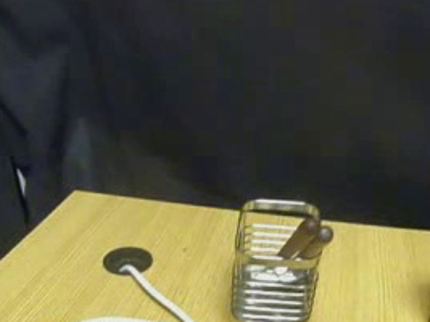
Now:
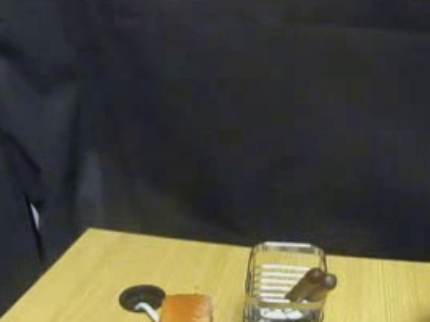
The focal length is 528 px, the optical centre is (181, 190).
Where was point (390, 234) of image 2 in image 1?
[387, 201]
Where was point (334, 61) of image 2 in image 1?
[330, 22]
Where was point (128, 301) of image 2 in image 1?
[112, 264]
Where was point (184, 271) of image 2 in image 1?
[172, 234]
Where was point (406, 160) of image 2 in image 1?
[404, 125]
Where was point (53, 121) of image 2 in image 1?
[42, 84]
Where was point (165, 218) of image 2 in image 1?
[154, 182]
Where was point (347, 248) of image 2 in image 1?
[342, 214]
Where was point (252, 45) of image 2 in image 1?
[246, 5]
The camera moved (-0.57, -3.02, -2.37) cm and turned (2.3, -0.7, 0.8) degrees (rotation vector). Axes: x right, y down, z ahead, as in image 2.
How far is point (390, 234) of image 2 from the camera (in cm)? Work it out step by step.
In image 1: (387, 201)
Lens distortion: too large to triangulate
Depth by eye ~ 73.9 cm
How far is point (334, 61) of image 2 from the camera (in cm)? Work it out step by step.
In image 1: (330, 22)
Lens distortion: too large to triangulate
Depth by eye ~ 66.4 cm
